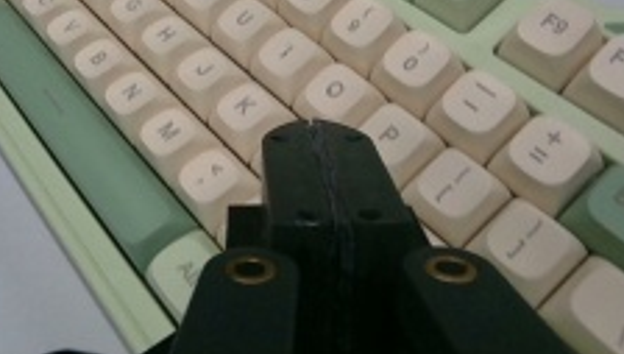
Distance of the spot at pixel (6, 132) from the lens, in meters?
about 0.173 meters
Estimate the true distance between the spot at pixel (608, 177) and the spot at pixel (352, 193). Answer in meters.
about 0.072 meters
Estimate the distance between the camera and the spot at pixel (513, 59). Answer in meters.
about 0.152 meters
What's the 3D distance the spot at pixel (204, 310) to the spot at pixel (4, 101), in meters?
about 0.147 meters
